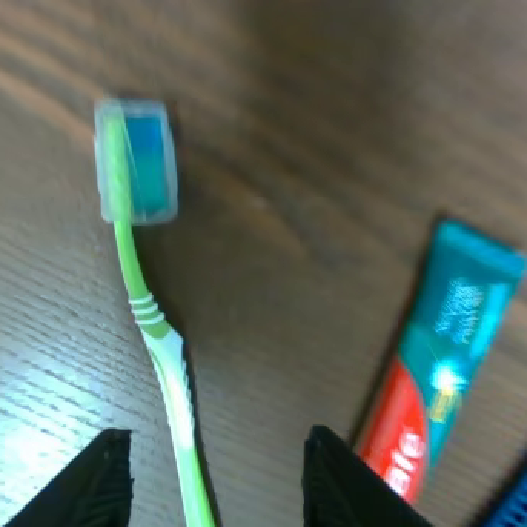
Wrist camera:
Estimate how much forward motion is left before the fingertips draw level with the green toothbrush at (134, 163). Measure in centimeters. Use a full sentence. Looking down the gripper's axis, the fingertips are behind the green toothbrush at (134, 163) by 7.7 centimeters.
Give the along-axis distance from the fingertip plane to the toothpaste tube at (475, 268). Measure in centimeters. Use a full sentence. The axial distance from the jaws to the toothpaste tube at (475, 268) is 8.0 centimeters.
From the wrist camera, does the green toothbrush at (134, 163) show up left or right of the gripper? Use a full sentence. To bring the tool in line with the green toothbrush at (134, 163), nudge it left.
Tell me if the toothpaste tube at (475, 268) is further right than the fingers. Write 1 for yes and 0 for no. 1
